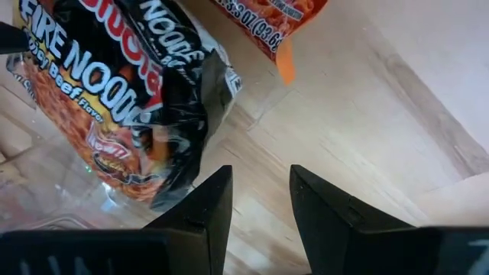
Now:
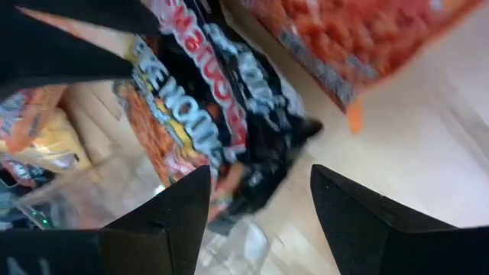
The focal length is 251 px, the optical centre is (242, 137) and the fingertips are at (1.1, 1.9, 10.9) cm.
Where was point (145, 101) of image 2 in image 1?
[49, 75]
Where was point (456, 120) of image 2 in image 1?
[380, 61]
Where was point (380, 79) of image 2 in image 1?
[305, 19]
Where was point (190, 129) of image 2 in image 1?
[106, 99]
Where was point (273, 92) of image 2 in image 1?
[191, 47]
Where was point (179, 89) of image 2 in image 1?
[85, 54]
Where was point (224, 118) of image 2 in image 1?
[140, 79]
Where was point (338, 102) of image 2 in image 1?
[266, 50]
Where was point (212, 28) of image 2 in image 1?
out of view
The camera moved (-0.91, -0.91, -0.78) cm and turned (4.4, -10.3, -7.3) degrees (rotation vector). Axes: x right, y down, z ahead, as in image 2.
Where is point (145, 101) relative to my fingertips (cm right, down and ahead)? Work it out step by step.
Match in image 1: (49, 75)
Lens distortion: small, but there's too little parallax to triangulate reliably
Depth ≈ 15.2 cm
Right of the camera = (x - centre x) · depth / focal length = (145 - 242) · 15.2 / 251 = -5.9 cm
Down from the camera = (y - centre y) · depth / focal length = (101 - 137) · 15.2 / 251 = -2.2 cm
Offset = (right, down, depth) - fingertips = (-5.9, -2.2, 15.2) - (1.1, 1.9, 10.9) = (-7.0, -4.1, 4.3) cm
Between the fingers? no
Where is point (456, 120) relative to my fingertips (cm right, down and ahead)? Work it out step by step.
Match in image 1: (380, 61)
Lens distortion: small
Corrected for the turn = (380, 61) rotated by (-4.4, 10.3, 7.3) degrees = (451, 96)
Parallax in y = 96 - 120 = -24 px
Pixels from centre = 96 - 137 = -41 px
Depth = (focal length · move down - pixels from centre · move ahead) / parallax = (251 · (-0.91) - (-41) · (-0.78)) / (-24) = (-228.41 - 31.98) / (-24) = -260.39 / (-24) = 10.8 cm
Right of the camera = (x - centre x) · depth / focal length = (456 - 242) · 10.8 / 251 = 9.2 cm
Down from the camera = (y - centre y) · depth / focal length = (120 - 137) · 10.8 / 251 = -0.7 cm
Offset = (right, down, depth) - fingertips = (9.2, -0.7, 10.8) - (1.1, 1.9, 10.9) = (8.1, -2.6, -0.1) cm
Between the fingers? no
